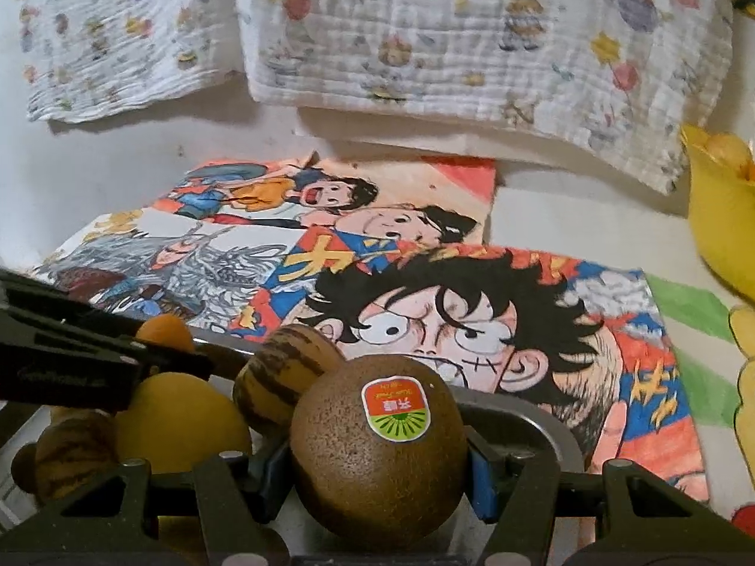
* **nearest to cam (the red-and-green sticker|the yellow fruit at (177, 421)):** The red-and-green sticker
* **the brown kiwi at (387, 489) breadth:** 1.8 inches
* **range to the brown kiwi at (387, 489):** 4.0 inches
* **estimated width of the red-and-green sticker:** 0.6 inches
